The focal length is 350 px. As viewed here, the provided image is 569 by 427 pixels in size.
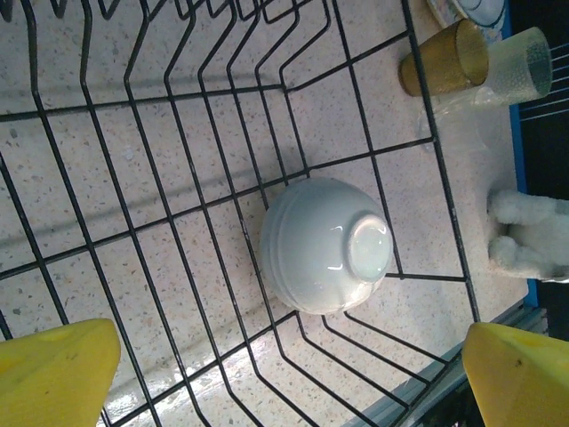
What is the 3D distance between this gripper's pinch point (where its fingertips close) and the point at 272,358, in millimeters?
229

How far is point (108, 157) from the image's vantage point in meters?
0.225

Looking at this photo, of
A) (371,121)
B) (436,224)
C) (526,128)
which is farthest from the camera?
(526,128)

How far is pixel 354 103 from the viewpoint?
0.377 metres

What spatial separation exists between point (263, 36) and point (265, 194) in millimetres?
143

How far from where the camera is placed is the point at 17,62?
0.206 metres

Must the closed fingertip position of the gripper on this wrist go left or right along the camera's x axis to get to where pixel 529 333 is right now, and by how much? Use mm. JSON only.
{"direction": "right", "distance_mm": 57}

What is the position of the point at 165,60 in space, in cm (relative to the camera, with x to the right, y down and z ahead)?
(-8.9, -11.5, 25.8)

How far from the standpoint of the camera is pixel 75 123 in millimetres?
222

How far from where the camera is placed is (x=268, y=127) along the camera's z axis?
0.310 meters

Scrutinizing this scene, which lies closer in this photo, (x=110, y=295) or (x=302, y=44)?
(x=110, y=295)

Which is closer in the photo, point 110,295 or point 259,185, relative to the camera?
point 110,295

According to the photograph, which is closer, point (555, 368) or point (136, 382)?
point (555, 368)

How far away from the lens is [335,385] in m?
0.344

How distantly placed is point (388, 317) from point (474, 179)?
27.4 centimetres

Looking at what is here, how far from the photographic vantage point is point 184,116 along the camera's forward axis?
265 millimetres

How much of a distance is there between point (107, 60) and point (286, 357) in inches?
10.86

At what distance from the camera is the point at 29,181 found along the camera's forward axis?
20.7 cm

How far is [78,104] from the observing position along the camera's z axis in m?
0.223

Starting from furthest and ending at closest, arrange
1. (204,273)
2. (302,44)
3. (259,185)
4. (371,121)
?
1. (371,121)
2. (302,44)
3. (259,185)
4. (204,273)

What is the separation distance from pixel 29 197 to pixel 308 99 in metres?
0.244

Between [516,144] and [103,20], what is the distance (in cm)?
69.2

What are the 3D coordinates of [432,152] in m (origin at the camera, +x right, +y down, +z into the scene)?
(0.197, -0.080, 0.458)

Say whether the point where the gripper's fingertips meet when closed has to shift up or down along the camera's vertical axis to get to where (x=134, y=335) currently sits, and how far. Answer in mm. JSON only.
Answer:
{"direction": "down", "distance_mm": 51}

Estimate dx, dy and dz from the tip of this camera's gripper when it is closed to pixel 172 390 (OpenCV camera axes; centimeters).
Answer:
(-7.7, 8.6, 13.8)

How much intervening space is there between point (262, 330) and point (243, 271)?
1.95 inches

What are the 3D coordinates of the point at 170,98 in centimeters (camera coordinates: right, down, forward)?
(-8.2, -8.2, 24.6)
